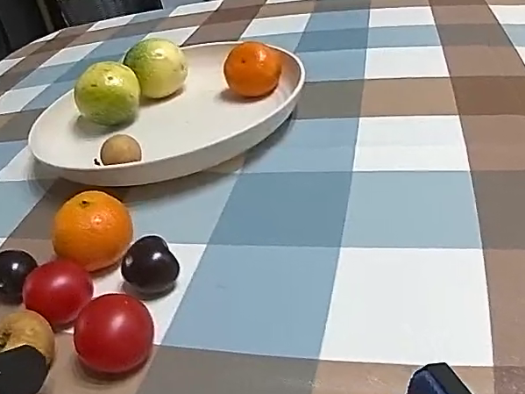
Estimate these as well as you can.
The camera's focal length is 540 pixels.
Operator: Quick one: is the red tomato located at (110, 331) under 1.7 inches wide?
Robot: yes
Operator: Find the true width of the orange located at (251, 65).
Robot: approximately 4.0 centimeters
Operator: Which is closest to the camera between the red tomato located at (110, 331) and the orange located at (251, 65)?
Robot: the red tomato
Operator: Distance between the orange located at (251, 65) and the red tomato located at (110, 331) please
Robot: approximately 23.7 centimeters
